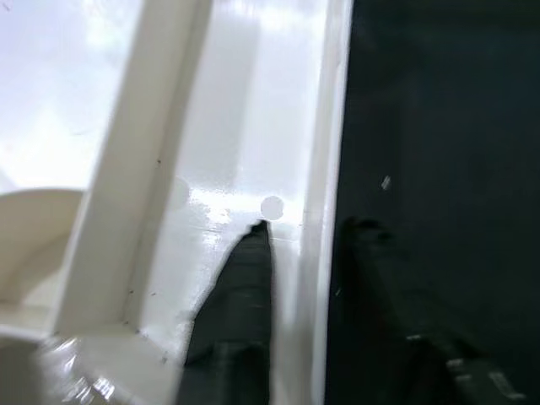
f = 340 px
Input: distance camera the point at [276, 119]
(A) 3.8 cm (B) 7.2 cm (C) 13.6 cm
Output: (C)
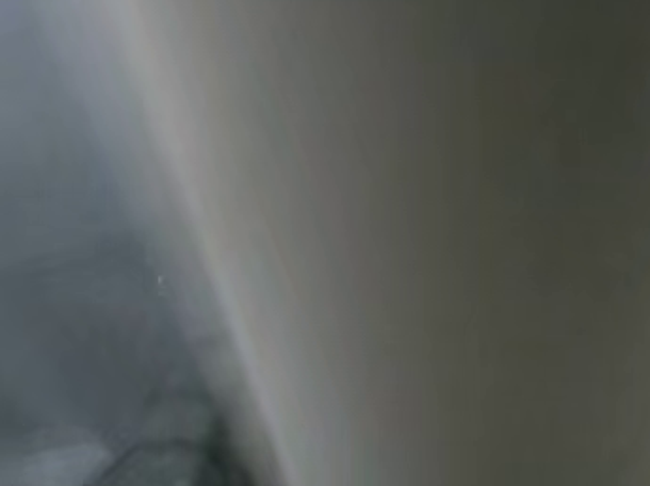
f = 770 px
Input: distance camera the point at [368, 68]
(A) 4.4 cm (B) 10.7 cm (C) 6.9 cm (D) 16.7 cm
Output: (A)
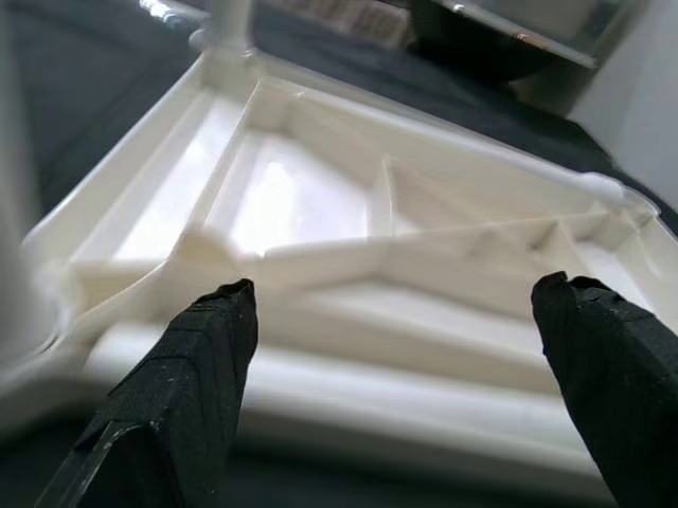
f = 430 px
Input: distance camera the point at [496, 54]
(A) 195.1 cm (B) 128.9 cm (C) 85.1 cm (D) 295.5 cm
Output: (C)
